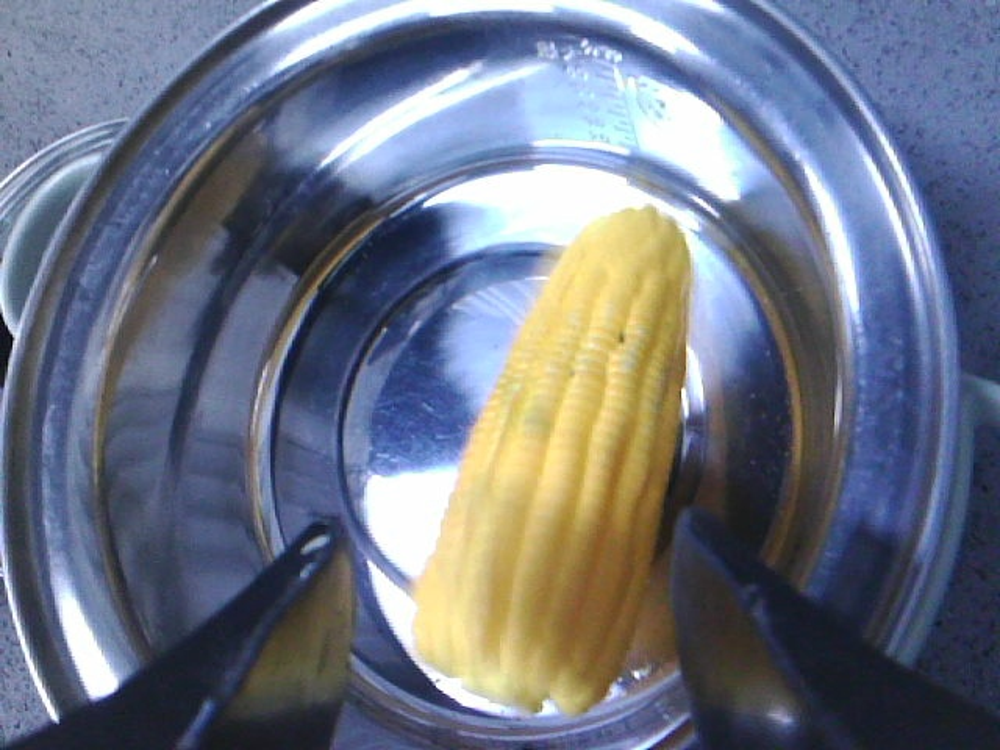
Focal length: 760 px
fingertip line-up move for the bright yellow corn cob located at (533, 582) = 0.006 m to the right, 0.038 m down
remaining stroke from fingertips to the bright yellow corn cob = 0.047 m
